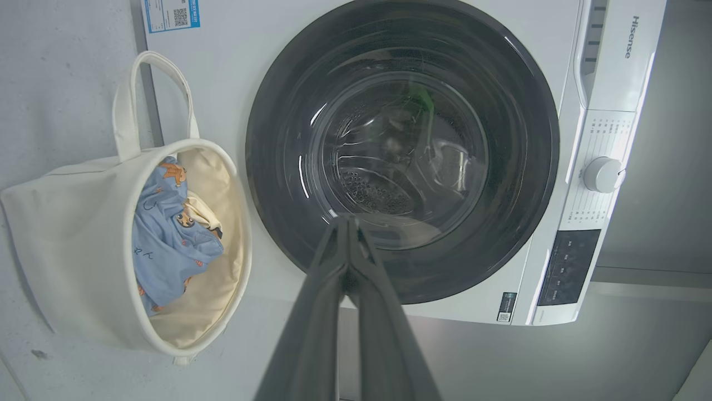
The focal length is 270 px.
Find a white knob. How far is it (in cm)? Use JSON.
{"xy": [602, 174], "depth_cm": 38.9}
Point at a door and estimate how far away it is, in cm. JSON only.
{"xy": [400, 150], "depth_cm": 48.3}
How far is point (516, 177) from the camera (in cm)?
41.9
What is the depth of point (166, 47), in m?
0.460
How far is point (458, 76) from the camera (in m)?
0.405
